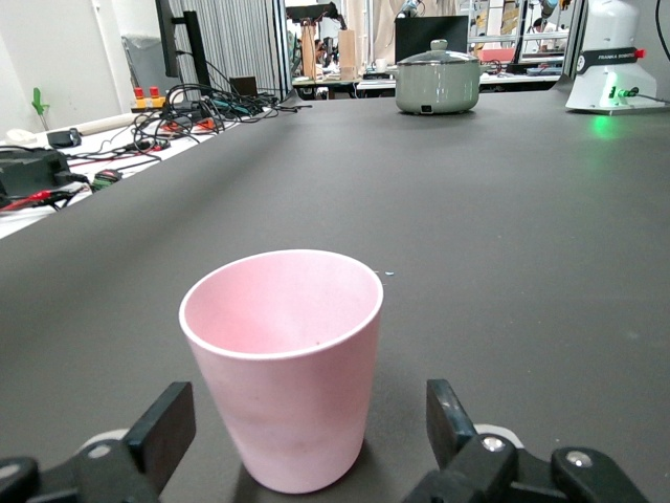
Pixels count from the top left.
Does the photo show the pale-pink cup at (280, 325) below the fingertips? no
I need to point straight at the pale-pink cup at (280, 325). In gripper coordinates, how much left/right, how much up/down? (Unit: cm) left: 1.7 cm; up: 2.7 cm
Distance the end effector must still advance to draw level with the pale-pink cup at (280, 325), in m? 0.029 m
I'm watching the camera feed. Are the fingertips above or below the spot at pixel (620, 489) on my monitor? above
